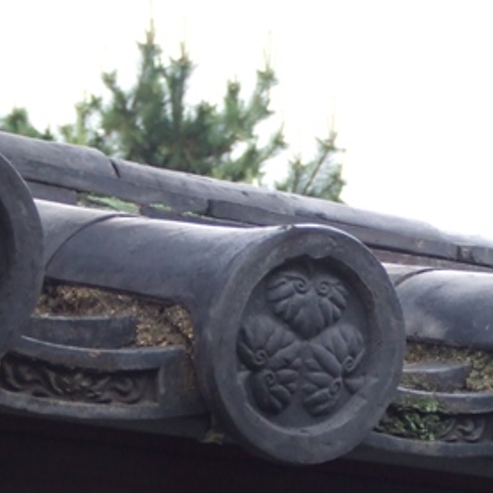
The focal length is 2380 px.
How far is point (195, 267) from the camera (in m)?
1.526
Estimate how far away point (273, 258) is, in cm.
150.4
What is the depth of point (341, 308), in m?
1.535
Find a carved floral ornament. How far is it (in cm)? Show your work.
Location: (303, 343)
Edges: (306, 265), (308, 414)
Apparent size = √((308 − 306)² + (414 − 265)²) = 149 px
Real size ≈ 9.5 cm
Distance from the camera = focal length × real size / apparent size = 2380 × 9.5 / 149 = 151.7 cm
